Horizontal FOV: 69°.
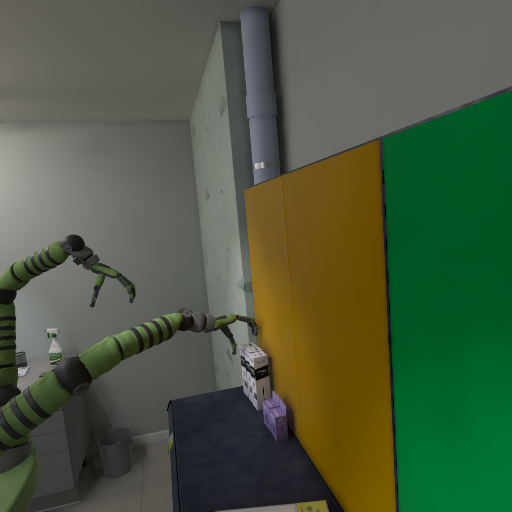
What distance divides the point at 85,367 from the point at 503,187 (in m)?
1.024

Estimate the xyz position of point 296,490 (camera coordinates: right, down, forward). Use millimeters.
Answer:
(98, 569, 898)

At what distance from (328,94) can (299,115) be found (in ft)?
0.765

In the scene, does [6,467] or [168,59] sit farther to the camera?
[168,59]

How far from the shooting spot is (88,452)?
293.3cm

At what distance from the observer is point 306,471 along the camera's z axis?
96.0 centimetres

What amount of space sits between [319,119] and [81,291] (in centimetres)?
236.6

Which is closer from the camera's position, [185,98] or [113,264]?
[185,98]

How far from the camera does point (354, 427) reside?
0.723 metres

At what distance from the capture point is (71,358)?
1009 mm

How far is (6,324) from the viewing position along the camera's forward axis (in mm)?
1373

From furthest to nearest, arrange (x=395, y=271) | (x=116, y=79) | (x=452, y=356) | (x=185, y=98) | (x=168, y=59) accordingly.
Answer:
(x=185, y=98), (x=116, y=79), (x=168, y=59), (x=395, y=271), (x=452, y=356)

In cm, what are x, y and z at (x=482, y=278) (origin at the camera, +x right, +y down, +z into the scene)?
(24.0, 2.4, 39.3)

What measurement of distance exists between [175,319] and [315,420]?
1.764ft

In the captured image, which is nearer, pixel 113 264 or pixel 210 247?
pixel 210 247

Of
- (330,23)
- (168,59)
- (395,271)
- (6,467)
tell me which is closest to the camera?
(395,271)

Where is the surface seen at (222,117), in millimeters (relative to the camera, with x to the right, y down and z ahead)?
(-149, -616, 1645)

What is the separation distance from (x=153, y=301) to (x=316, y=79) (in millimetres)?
2270

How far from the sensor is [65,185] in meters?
2.734

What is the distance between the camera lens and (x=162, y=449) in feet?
9.804

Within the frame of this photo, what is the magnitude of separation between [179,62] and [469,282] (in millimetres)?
1847

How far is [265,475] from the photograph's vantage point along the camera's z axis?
0.958 metres

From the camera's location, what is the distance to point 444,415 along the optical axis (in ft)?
1.549
